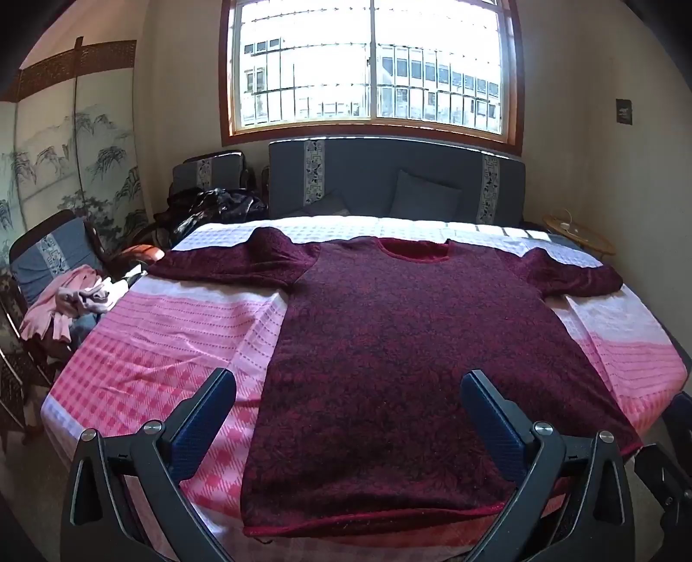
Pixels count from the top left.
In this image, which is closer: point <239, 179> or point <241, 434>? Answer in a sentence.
Point <241, 434> is nearer.
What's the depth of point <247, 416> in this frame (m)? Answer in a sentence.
It's about 0.238 meters away.
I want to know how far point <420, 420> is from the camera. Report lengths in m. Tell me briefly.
0.224 meters, roughly.
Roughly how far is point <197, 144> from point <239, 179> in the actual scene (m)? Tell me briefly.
approx 0.495 meters
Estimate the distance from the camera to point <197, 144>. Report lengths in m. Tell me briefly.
Approximately 1.401 meters.
